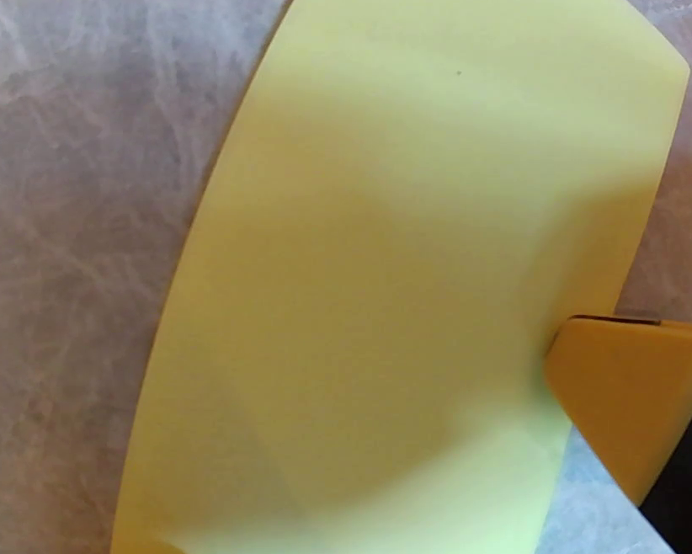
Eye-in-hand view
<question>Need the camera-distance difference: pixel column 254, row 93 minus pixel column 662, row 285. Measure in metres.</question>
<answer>approx. -0.049 m</answer>
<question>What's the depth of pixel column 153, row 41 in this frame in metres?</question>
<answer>approx. 0.083 m</answer>
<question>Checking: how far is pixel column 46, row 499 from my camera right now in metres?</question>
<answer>approx. 0.080 m</answer>
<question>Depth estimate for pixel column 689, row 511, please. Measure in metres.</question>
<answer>approx. 0.083 m</answer>
